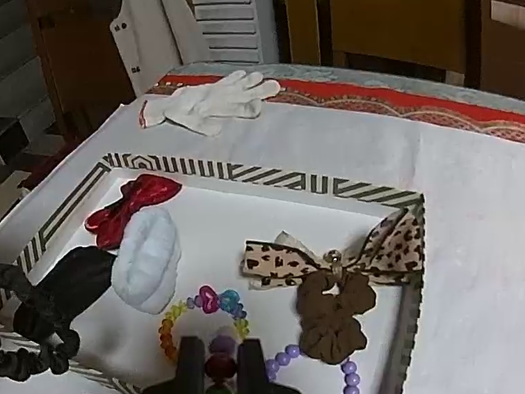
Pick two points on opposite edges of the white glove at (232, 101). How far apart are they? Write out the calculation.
True span ≈ 19.5 cm
Opposite edges: (142, 126), (281, 88)
Span in pixels = √((281 − 142)² + (126 − 88)²) = 144 px
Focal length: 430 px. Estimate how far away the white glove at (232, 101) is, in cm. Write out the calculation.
Depth = focal length × true span / span in pixels = 430 × 19.5 / 144 = 58.2 cm
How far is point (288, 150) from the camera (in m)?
0.464
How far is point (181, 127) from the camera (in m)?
0.536
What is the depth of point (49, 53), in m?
1.078
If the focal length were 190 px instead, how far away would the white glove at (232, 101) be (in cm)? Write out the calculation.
Depth = focal length × true span / span in pixels = 190 × 19.5 / 144 = 25.7 cm
